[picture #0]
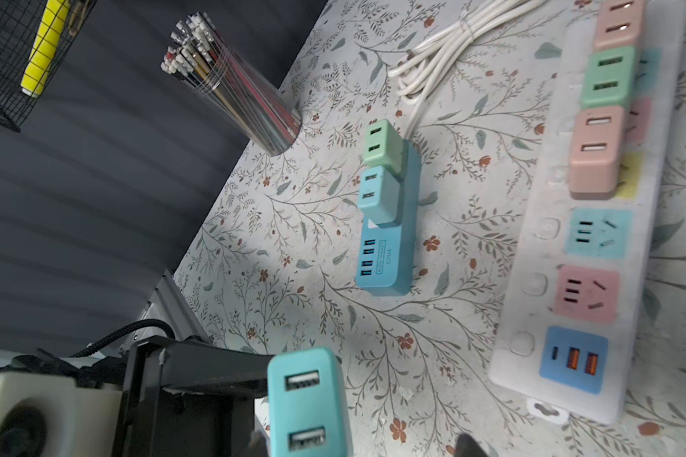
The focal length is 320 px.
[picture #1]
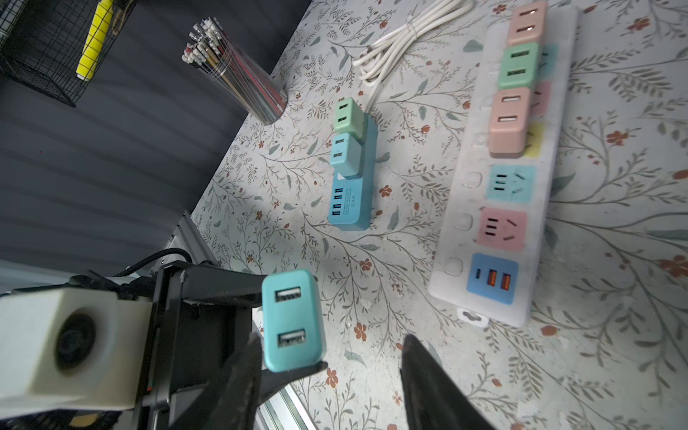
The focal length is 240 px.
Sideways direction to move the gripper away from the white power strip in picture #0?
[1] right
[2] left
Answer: [2] left
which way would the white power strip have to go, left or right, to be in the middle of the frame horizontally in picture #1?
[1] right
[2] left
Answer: [2] left
